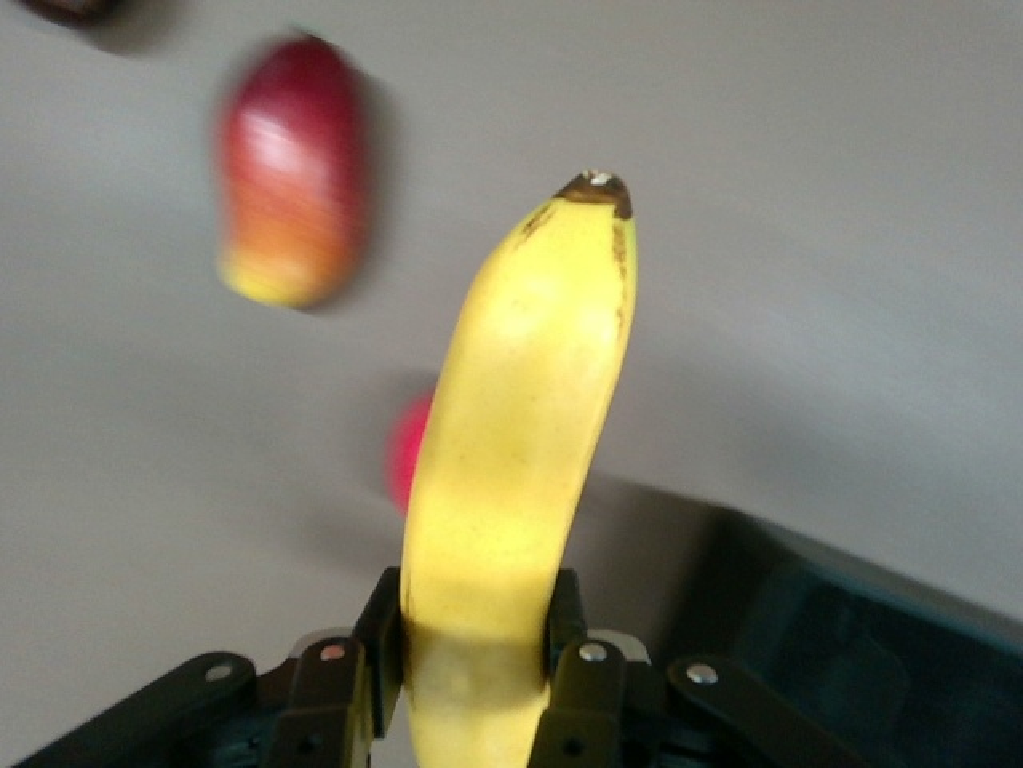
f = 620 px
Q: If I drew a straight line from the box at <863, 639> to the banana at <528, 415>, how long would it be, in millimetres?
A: About 343 millimetres, straight-line.
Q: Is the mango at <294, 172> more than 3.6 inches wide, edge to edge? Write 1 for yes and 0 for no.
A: 0
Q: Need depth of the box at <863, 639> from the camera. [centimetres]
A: Looks like 35.6 centimetres.
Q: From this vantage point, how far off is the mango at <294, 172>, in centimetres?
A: Roughly 26.5 centimetres.
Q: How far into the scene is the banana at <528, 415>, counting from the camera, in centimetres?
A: Roughly 11.5 centimetres.
